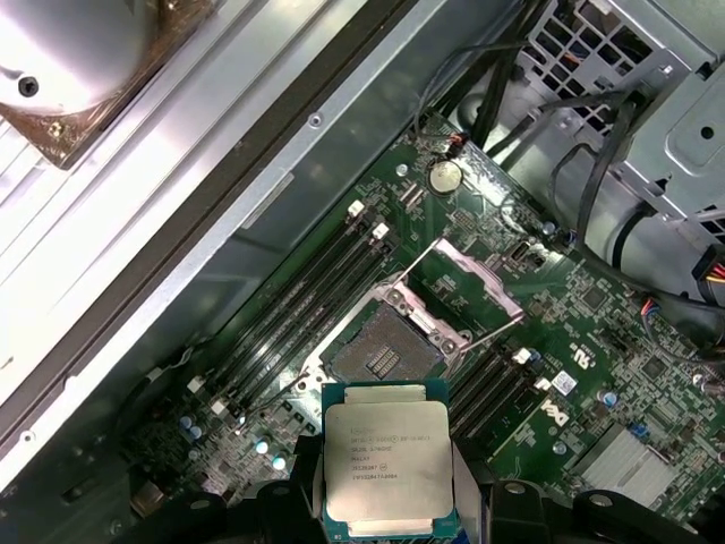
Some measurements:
**Question:** Please report the distance between the lens and the cpu at x=385, y=459.
1: 146 mm 2: 94 mm 3: 228 mm 4: 354 mm
**Answer:** 1

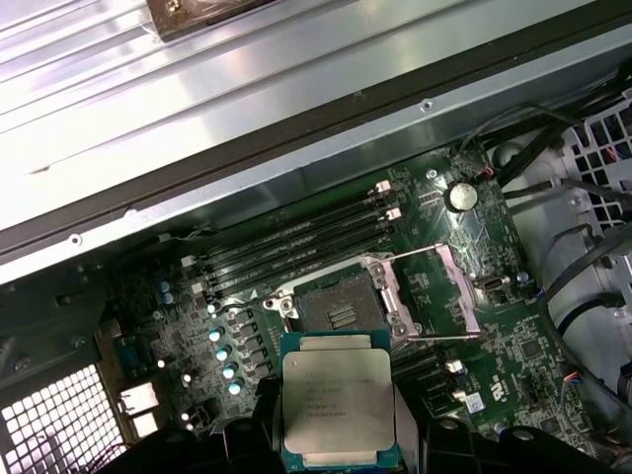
**Question:** Please report the distance between the lens and the cpu cover at x=460, y=291.
1: 283 mm 2: 591 mm 3: 1235 mm
**Answer:** 1

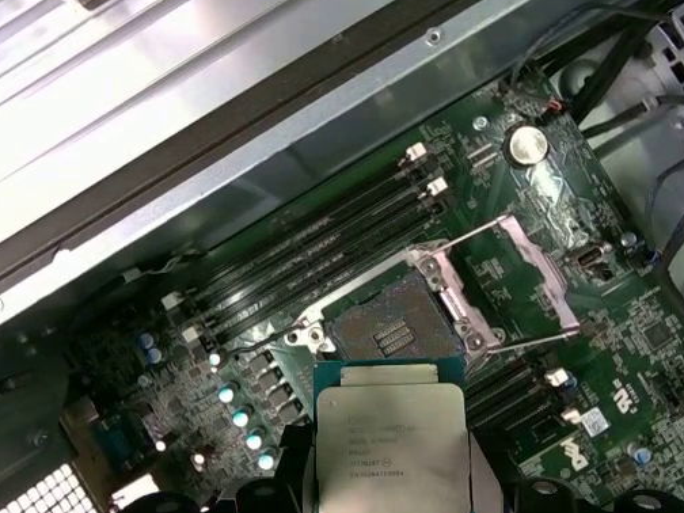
**Question:** Please report the distance between the lens and the cpu cover at x=539, y=268.
1: 36 mm 2: 257 mm 3: 69 mm 4: 133 mm
**Answer:** 2

